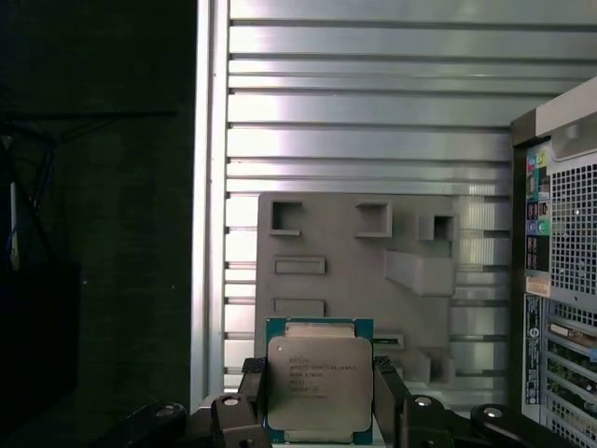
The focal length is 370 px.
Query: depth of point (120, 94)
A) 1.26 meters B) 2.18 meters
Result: A) 1.26 meters
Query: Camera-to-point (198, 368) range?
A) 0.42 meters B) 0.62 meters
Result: A) 0.42 meters
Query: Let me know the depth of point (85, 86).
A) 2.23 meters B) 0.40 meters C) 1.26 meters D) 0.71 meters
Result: C) 1.26 meters
